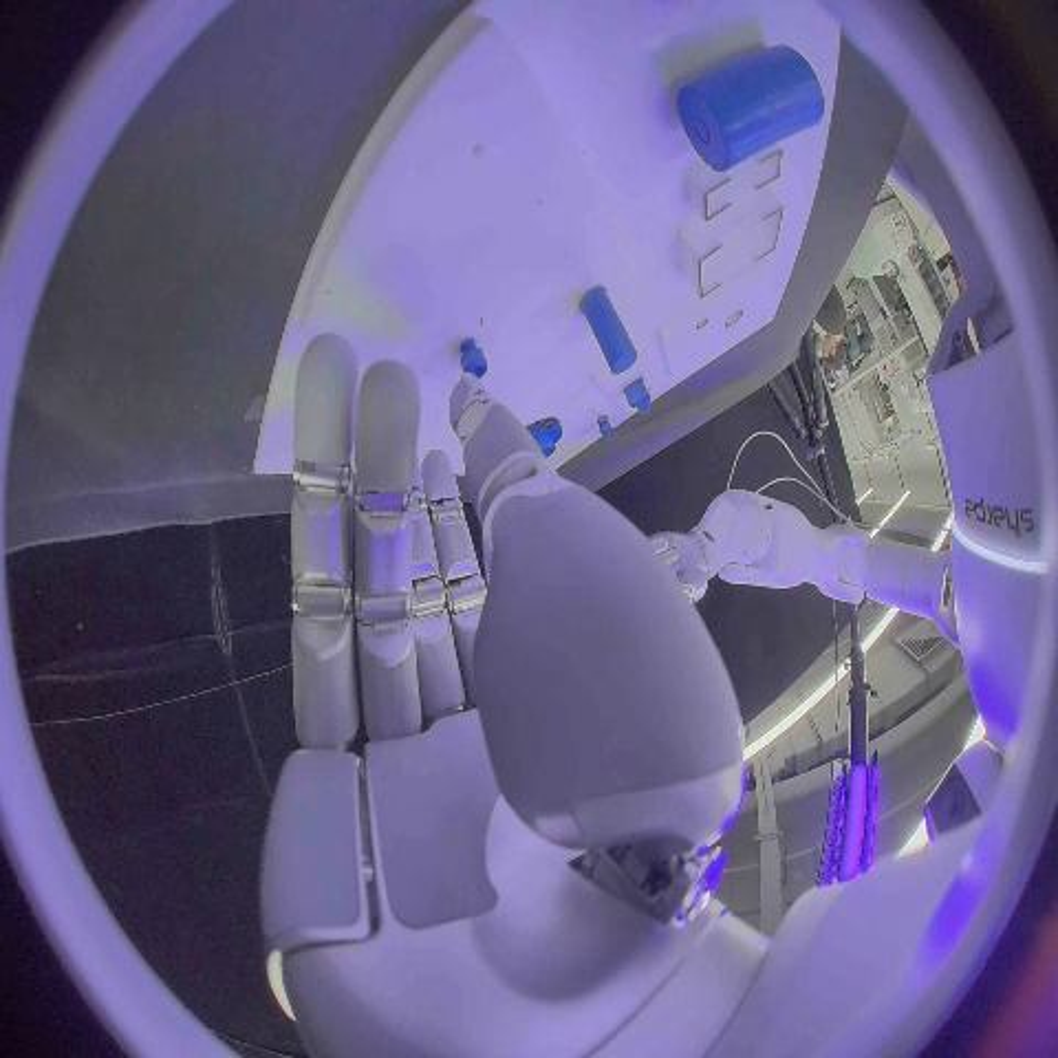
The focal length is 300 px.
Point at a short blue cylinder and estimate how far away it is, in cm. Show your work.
Position in the image: (596, 307)
Edges: (588, 291), (628, 370)
Size in pixels = √((628 − 588)² + (370 − 291)²) = 89 px
Actual size ≈ 4.4 cm
Depth = focal length × actual size / size in pixels = 300 × 4.4 / 89 = 14.8 cm
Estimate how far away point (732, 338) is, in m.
0.276
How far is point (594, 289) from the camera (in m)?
0.146
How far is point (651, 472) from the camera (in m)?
0.742
